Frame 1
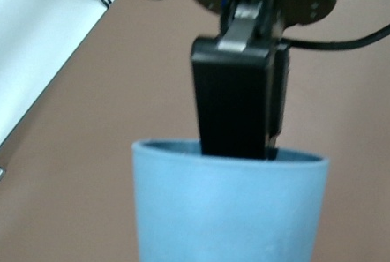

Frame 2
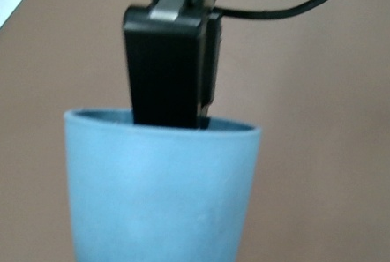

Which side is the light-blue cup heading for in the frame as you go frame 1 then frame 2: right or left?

Left.

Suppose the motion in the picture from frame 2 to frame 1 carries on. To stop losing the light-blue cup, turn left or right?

Right.

